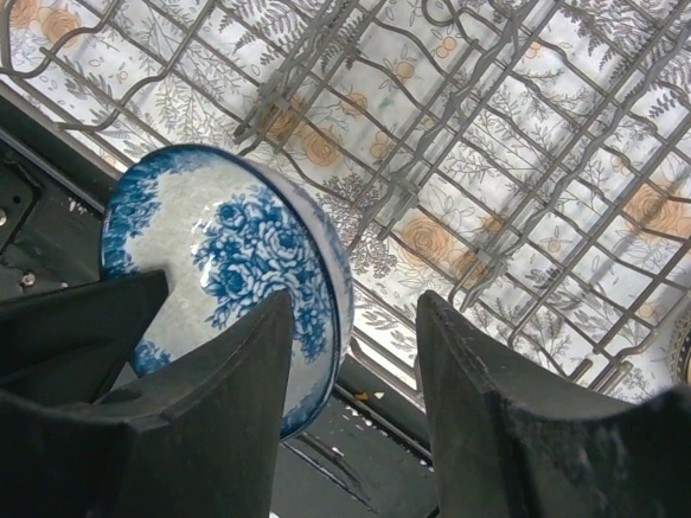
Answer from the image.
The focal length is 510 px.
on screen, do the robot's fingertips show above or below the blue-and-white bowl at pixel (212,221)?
The robot's fingertips appear below the blue-and-white bowl at pixel (212,221) in the image.
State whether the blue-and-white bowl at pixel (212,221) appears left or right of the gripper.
The blue-and-white bowl at pixel (212,221)? left.
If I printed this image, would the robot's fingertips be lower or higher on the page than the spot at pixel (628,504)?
The robot's fingertips are higher in the image.
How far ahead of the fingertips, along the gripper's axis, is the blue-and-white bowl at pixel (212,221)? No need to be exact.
Around 7 centimetres forward.
